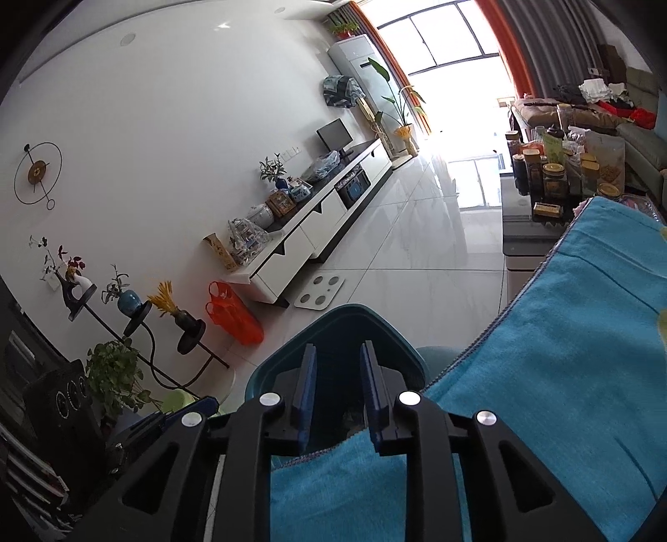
For this photo, is pixel x=354, y=491 or pixel x=287, y=309 closer to the camera?
Pixel x=354, y=491
At what distance from the camera does pixel x=214, y=370 appear, in metres?
1.48 metres
How far apart are pixel x=210, y=308 and pixel x=354, y=491 in real space, point to point, in metres?
1.48 metres
